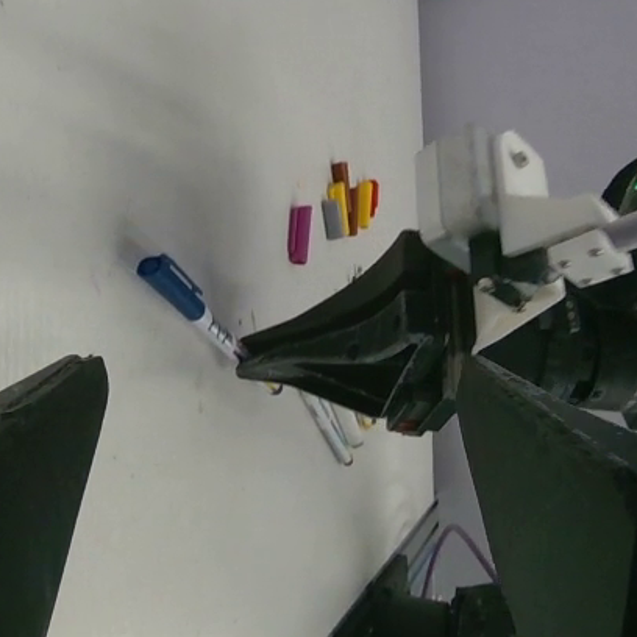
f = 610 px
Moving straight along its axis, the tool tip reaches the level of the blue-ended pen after 8.7 centimeters.
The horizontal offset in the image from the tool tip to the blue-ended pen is 5.0 centimeters left.
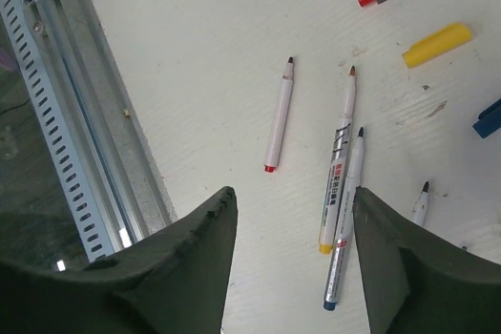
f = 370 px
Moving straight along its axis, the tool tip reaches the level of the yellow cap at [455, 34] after 12.0 centimeters.
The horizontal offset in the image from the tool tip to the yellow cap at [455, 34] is 9.8 centimeters right.
